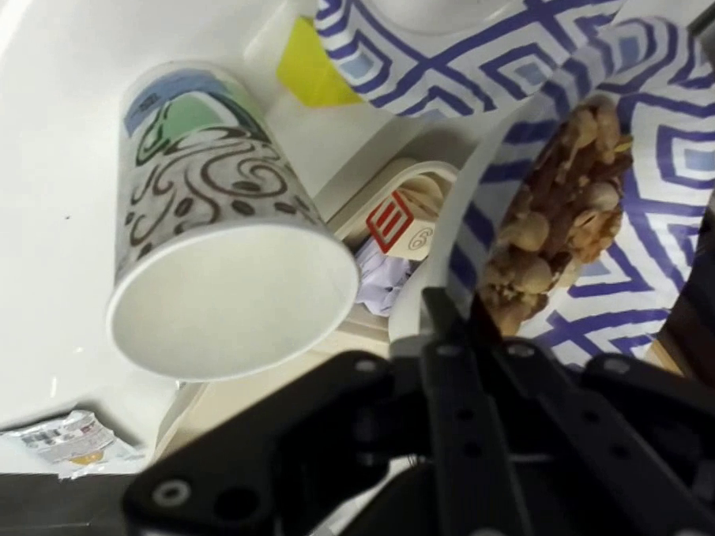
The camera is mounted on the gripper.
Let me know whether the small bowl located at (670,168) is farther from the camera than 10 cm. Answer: yes
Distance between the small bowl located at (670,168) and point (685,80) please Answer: approx. 3.3 cm
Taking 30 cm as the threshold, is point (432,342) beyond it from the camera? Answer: no
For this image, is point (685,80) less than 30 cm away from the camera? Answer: yes
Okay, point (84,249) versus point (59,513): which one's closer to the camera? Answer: point (84,249)
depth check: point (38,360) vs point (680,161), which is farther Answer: point (38,360)
